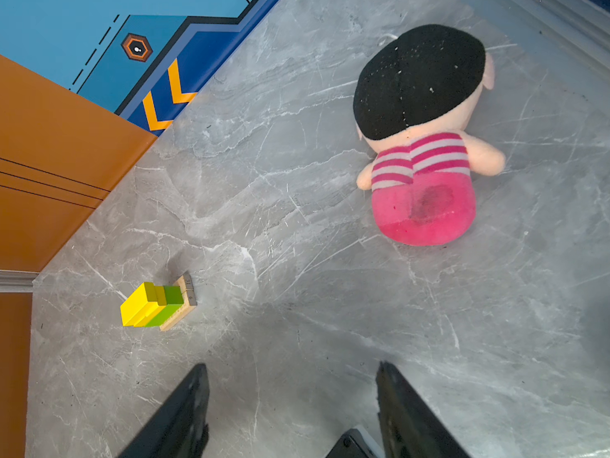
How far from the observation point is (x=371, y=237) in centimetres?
31.2

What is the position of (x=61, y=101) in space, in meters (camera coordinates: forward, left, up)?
(0.479, 0.441, 0.216)

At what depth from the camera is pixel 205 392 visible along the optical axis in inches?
3.76

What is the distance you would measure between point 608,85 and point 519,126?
0.204ft

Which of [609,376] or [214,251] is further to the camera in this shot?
[214,251]

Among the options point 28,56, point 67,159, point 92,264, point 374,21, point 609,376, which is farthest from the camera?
point 92,264

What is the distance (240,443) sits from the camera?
0.349m

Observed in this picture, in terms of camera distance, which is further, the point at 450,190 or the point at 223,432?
the point at 223,432

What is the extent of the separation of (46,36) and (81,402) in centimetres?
60.7

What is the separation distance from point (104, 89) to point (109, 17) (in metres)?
0.122

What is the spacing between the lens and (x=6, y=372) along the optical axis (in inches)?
26.18

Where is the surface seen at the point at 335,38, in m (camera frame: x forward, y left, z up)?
(0.386, -0.042, 0.250)

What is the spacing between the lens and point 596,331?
0.218 m

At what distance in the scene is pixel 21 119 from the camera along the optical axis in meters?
0.476

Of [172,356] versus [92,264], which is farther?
[92,264]

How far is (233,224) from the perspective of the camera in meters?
0.420

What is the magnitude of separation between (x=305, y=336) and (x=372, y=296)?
91 millimetres

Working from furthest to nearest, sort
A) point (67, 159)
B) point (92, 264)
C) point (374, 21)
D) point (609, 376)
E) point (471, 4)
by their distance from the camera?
point (92, 264) → point (67, 159) → point (374, 21) → point (471, 4) → point (609, 376)

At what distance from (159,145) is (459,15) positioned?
1.785 feet

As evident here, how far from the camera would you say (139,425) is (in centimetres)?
44.5

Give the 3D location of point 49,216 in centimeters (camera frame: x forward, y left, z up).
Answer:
(66.4, 63.3, 3.0)

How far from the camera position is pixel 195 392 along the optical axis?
82mm

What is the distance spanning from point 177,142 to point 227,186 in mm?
183
